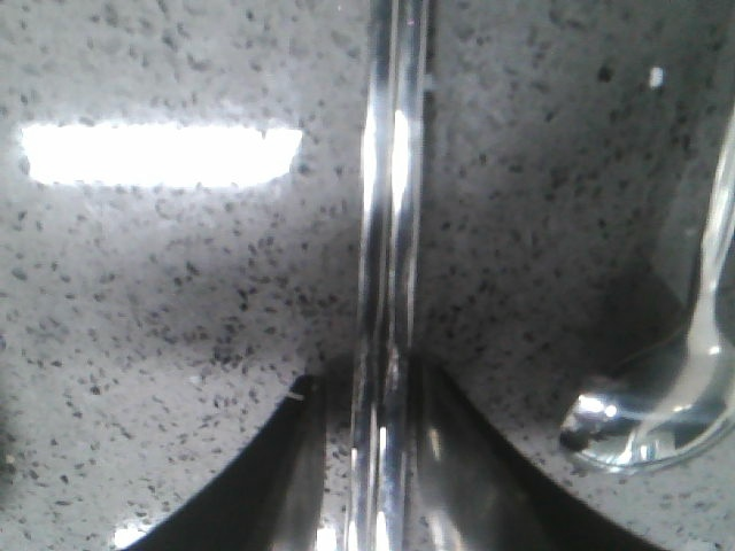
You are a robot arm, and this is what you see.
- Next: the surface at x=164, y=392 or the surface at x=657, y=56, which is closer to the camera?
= surface at x=657, y=56
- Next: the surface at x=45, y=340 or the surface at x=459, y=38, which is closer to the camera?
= surface at x=459, y=38
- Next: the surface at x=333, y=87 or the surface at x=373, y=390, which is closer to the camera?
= surface at x=333, y=87
